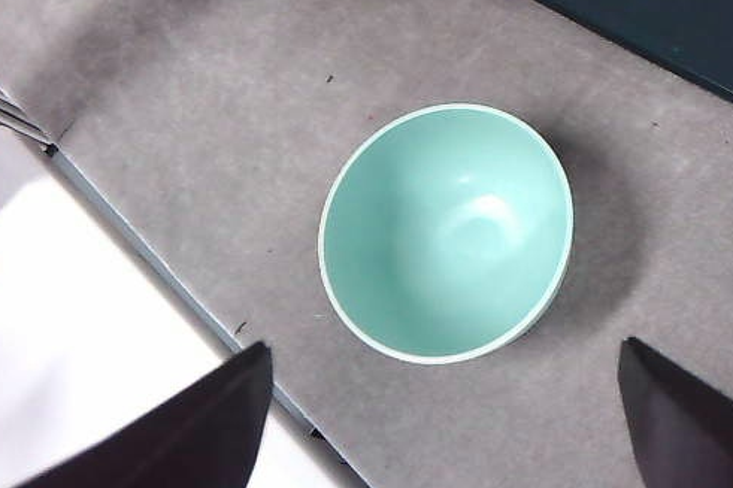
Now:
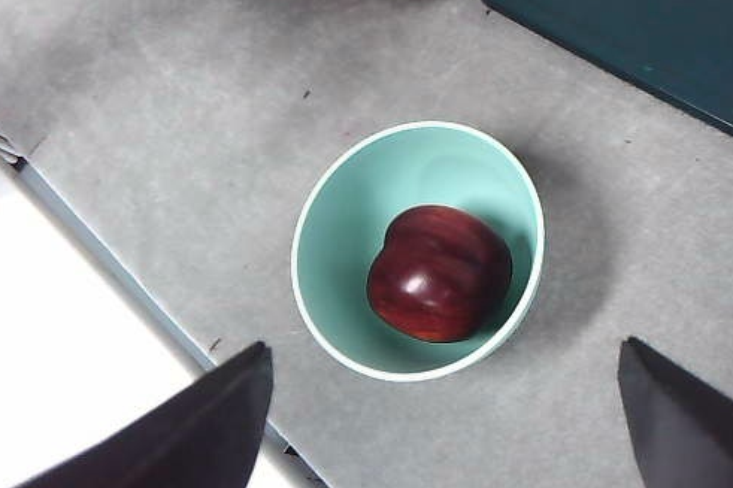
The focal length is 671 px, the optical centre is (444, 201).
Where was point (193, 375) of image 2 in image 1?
[220, 357]
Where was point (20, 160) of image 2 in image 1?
[50, 147]
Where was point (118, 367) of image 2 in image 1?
[147, 349]
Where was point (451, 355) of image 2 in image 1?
[476, 339]
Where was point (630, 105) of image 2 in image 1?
[658, 87]
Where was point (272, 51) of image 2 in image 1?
[296, 36]
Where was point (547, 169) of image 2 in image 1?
[572, 153]
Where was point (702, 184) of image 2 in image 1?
[731, 167]
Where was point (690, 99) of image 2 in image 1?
[720, 80]
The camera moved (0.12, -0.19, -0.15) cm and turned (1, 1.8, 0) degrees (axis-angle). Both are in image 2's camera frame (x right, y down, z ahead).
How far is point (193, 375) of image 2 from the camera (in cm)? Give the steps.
In image 1: (220, 357)
Lens distortion: small
With the camera's turn undone = (220, 357) rotated by (-1, -1.8, 0) degrees = (195, 371)
Shift in y = 371 - 375 = -4 px, too small to triangulate
Estimated depth ~ 37.5 cm
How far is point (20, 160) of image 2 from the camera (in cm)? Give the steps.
In image 1: (50, 147)
Lens distortion: small
With the camera's turn undone = (50, 147) rotated by (-1, -1.8, 0) degrees = (22, 158)
Shift in x = 22 - 20 = 2 px, too small to triangulate
Estimated depth ~ 48.4 cm
